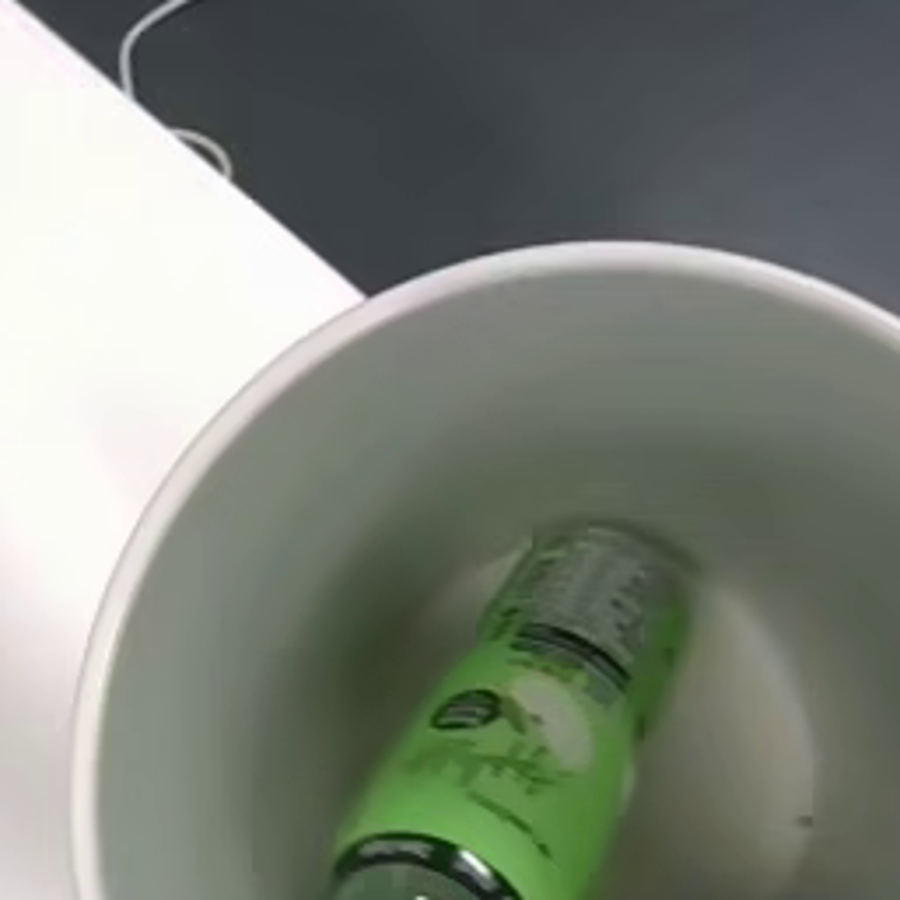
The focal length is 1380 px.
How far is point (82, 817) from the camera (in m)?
0.27
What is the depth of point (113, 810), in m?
0.27
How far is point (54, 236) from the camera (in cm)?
54.5
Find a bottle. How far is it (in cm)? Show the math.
Location: (474, 856)
Edge pixels: (372, 778), (602, 864)
Span in the image = √((602 - 372)² + (864 - 778)²) = 246 px
Real span ≈ 6.0 cm
Depth = focal length · real span / span in the image = 1380 · 6.0 / 246 = 33.7 cm
